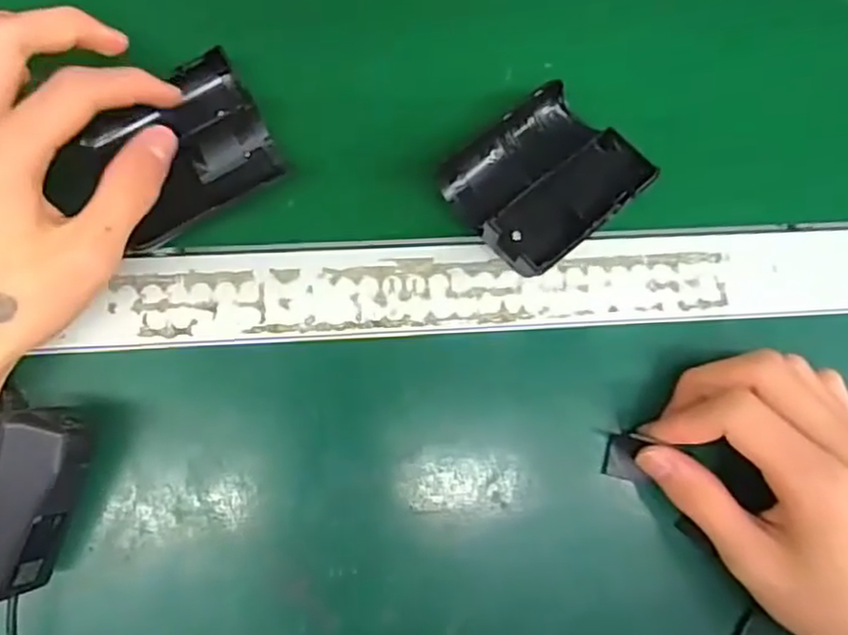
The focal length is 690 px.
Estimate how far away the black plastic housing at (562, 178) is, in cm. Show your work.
Edges: (485, 242), (615, 130)
Physical size ≈ 8.0 cm
Size in the image = √((615 - 485)² + (242 - 130)²) = 172 px
Distance from the camera = focal length · physical size / size in the image = 690 · 8.0 / 172 = 32.1 cm
